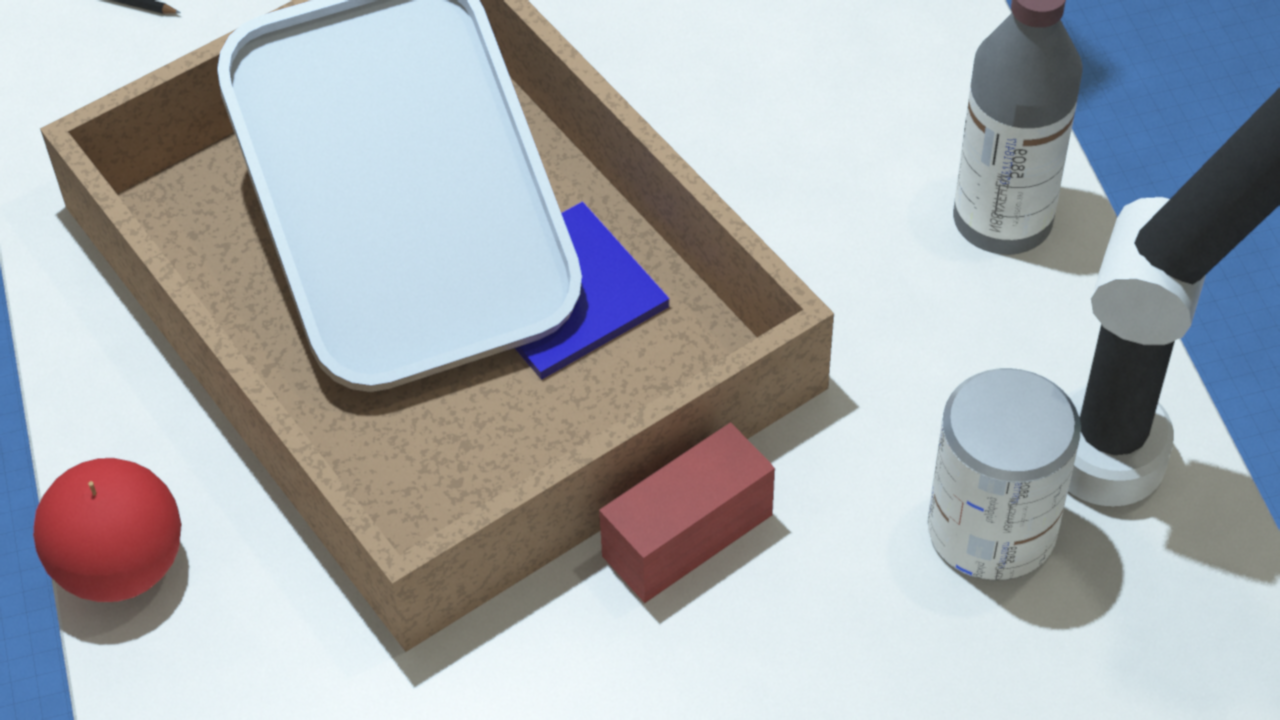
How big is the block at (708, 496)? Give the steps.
Physical span ≈ 10.6 cm
Edges: (610, 564), (765, 458)
Apparent span = √((765 − 610)² + (564 − 458)²) = 188 px
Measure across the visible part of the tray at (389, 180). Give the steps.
Physical span ≈ 16.7 cm
Edges: (267, 223), (529, 132)
Apparent span = √((529 − 267)² + (223 − 132)²) = 277 px
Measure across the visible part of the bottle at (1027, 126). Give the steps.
Physical span ≈ 6.1 cm
Edges: (966, 118), (1070, 132)
Apparent span = √((1070 − 966)² + (132 − 118)²) = 105 px
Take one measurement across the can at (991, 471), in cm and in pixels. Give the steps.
Physical span ≈ 7.2 cm
Edges: (936, 458), (1067, 489)
Apparent span = √((1067 − 936)² + (489 − 458)²) = 135 px
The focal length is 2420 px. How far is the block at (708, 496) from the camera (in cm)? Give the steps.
Depth = focal length × physical span / apparent span = 2420 × 10.6 / 188 = 136.4 cm
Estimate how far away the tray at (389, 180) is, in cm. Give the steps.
Depth = focal length × physical span / apparent span = 2420 × 16.7 / 277 = 145.9 cm
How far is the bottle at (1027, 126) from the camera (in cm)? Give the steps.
Depth = focal length × physical span / apparent span = 2420 × 6.1 / 105 = 140.6 cm
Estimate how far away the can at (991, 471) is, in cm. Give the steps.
Depth = focal length × physical span / apparent span = 2420 × 7.2 / 135 = 129.1 cm
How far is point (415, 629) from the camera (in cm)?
133.2
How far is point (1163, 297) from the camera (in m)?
1.234
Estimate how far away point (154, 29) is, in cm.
162.6
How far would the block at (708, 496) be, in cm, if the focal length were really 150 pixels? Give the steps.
Depth = focal length × physical span / apparent span = 150 × 10.6 / 188 = 8.5 cm
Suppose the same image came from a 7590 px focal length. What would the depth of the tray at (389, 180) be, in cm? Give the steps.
Depth = focal length × physical span / apparent span = 7590 × 16.7 / 277 = 457.6 cm
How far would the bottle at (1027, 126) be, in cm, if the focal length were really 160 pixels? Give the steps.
Depth = focal length × physical span / apparent span = 160 × 6.1 / 105 = 9.3 cm
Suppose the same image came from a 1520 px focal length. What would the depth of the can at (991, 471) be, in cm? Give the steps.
Depth = focal length × physical span / apparent span = 1520 × 7.2 / 135 = 81.1 cm
